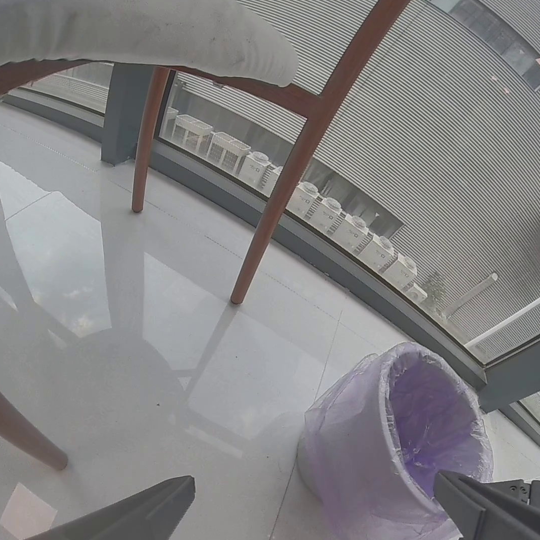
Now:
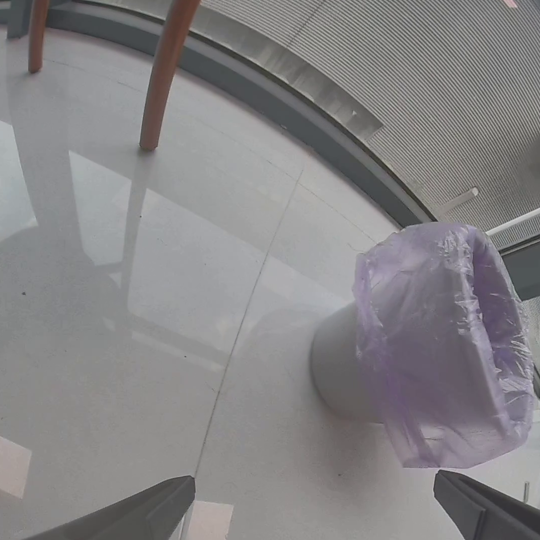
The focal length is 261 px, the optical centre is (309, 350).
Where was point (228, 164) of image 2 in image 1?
[290, 312]
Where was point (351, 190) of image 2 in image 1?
[377, 321]
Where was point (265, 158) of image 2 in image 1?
[315, 305]
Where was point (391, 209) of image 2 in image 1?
[410, 331]
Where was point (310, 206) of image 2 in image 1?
[348, 341]
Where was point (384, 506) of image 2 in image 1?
out of view
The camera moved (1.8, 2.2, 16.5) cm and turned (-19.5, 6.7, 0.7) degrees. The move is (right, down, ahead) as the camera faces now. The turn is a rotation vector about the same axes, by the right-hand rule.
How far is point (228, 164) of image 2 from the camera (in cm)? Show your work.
Same point in image 1: (290, 312)
Lens distortion: too large to triangulate
Estimated depth ≈ 35.0 cm
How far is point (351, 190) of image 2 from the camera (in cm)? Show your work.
Same point in image 1: (377, 321)
Lens distortion: too large to triangulate
Estimated depth ≈ 51.3 cm
